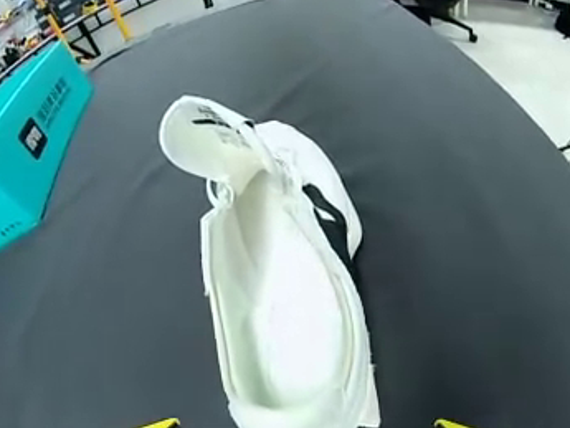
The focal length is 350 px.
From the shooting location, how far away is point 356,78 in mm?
452

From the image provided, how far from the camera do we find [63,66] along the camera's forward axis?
55.7 cm

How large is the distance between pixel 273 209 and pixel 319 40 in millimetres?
443

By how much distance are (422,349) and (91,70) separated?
0.979 metres

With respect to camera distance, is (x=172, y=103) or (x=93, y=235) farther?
(x=172, y=103)

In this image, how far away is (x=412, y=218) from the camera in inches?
11.70

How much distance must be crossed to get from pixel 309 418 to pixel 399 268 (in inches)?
6.70

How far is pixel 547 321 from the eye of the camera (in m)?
0.214

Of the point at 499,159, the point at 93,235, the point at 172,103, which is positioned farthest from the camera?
the point at 172,103

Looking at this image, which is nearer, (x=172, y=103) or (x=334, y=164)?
(x=334, y=164)

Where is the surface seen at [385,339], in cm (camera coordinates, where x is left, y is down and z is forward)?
(-7.4, 9.1, 23.7)

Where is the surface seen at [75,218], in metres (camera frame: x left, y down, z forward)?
(0.277, -0.008, 0.405)

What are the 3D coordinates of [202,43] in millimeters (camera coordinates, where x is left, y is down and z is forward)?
(172, -363, 657)

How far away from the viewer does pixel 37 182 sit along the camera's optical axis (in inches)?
17.27

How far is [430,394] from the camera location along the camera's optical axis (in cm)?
20.5

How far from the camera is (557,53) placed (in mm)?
1965

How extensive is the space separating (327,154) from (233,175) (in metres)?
0.163

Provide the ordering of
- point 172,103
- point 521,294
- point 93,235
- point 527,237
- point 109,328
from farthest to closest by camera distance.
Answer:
point 172,103
point 93,235
point 109,328
point 527,237
point 521,294

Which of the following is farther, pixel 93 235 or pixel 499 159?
pixel 93 235

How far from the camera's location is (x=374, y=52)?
19.54 inches

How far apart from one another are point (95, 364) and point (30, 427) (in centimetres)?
12.1

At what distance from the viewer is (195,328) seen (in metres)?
0.275

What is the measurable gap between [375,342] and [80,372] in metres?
0.277
